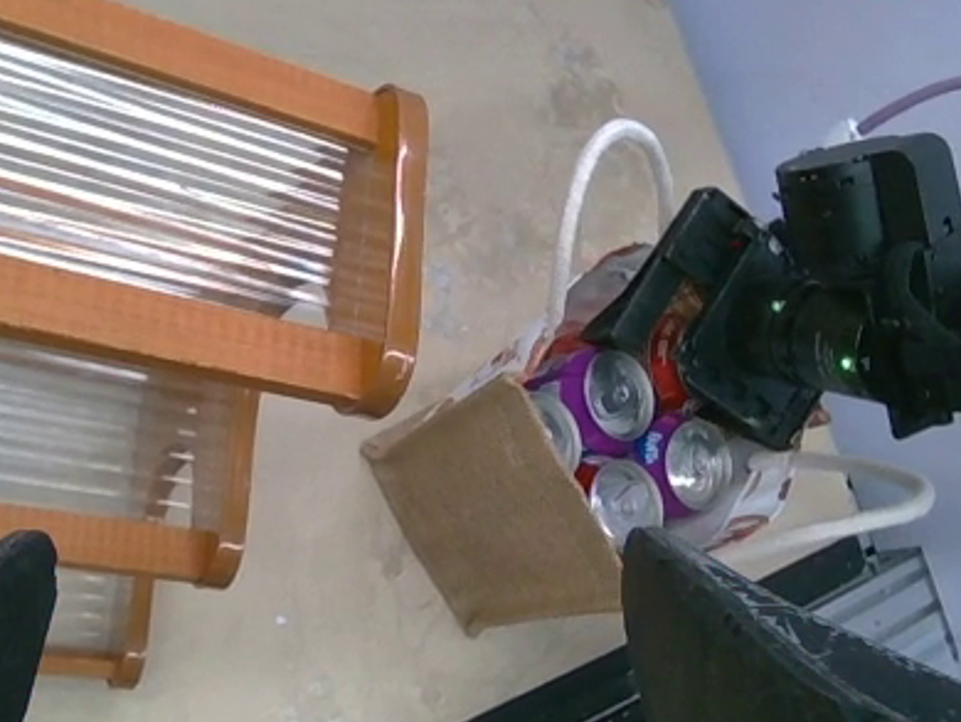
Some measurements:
**Question:** Does the bag near (491, 526) appear on the left or right relative to the tool tip?
**Answer:** Right.

**Question:** gripper pushed 10cm where it points... still short of the bag near (491, 526)? (yes/no)
**Answer:** Yes.

